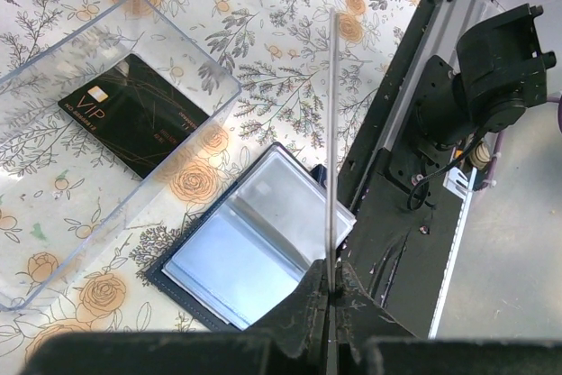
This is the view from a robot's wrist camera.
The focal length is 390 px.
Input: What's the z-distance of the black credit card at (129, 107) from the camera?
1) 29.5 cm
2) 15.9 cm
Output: 1)
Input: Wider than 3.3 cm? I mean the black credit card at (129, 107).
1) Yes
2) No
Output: 1)
